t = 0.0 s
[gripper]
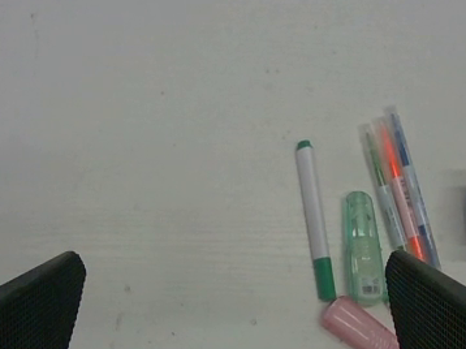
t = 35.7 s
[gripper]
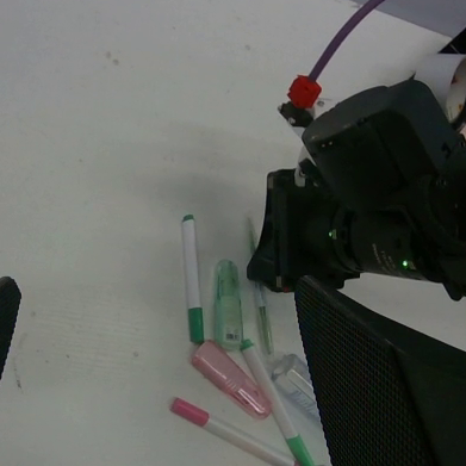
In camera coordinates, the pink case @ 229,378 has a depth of 0.404 m.
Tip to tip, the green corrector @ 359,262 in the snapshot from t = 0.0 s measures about 0.086 m.
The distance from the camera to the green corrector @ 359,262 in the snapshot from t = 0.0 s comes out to 0.369 m.
